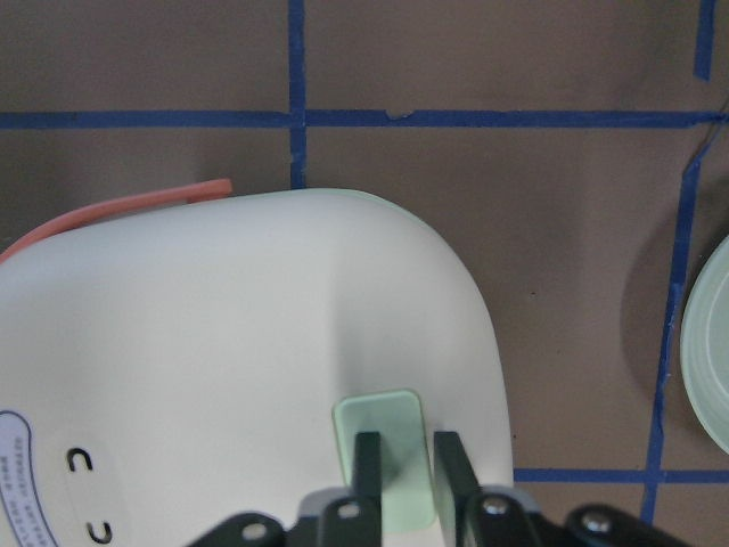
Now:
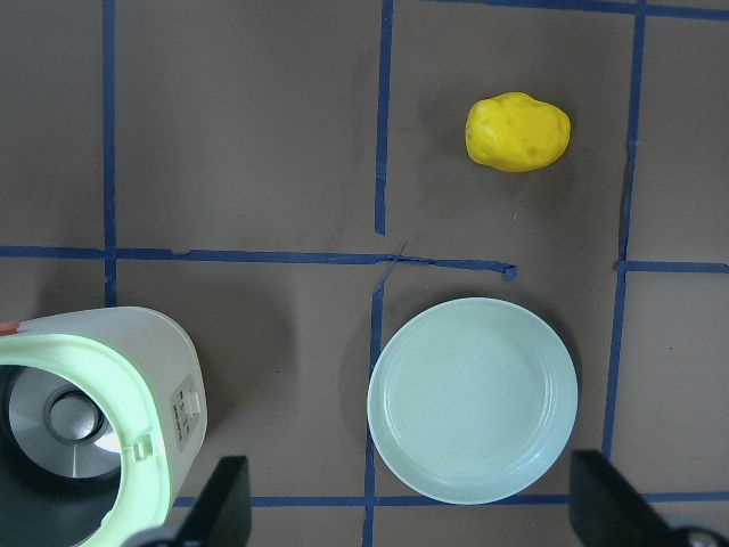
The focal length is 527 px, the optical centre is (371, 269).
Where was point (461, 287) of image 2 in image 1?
out of view
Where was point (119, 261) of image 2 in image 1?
[310, 130]
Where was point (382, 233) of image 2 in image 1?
[705, 76]
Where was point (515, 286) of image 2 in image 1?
out of view
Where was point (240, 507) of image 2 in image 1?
on the gripper
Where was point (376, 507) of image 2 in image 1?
[661, 485]
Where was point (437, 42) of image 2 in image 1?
out of view
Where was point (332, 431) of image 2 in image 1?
[607, 378]
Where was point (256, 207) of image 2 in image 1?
[514, 41]
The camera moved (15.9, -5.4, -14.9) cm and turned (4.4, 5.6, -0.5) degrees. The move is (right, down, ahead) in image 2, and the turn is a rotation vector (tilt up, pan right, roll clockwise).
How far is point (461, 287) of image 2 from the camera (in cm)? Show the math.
In image 1: out of view, so can't triangulate
Depth ≈ 49.9 cm
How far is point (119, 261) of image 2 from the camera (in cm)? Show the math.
In image 1: (310, 130)
Lens distortion: small
Without the rotation = (310, 130) rotated by (-4.4, -5.6, 0.5) degrees = (260, 170)
Parallax in x = 260 - 119 = 141 px
Pixels from centre = 260 - 371 = -111 px
Depth = (focal length · move right - pixels from centre · move ahead) / parallax = (527 · 15.9 - (-111) · (-14.9)) / 141 = (8379.3 - 1653.9) / 141 = 6725.4 / 141 = 47.7 cm
